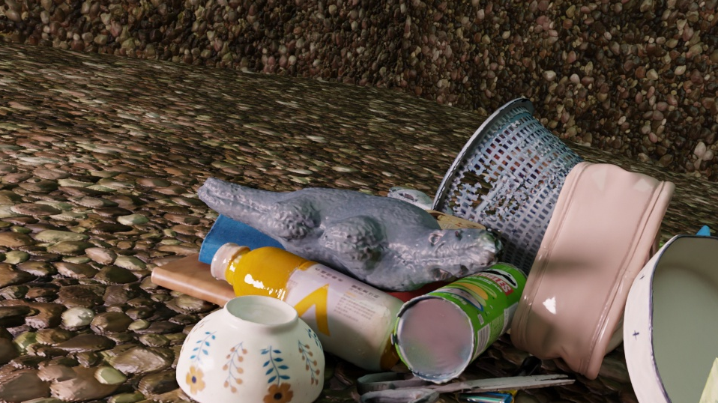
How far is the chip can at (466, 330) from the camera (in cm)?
63.8
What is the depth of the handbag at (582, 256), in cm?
69.5
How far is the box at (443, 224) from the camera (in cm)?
80.0
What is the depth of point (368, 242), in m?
0.605
